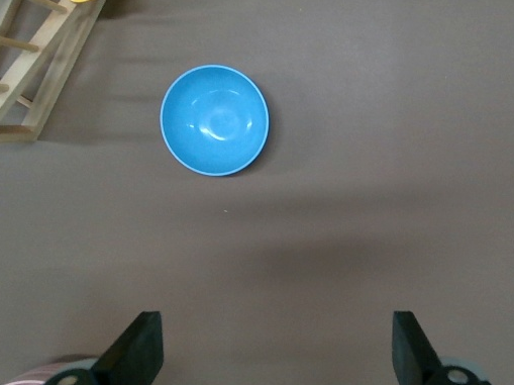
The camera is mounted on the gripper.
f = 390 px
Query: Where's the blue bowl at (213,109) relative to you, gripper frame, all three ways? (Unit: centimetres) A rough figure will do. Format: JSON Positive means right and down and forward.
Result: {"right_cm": -11, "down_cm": -11, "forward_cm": 36}
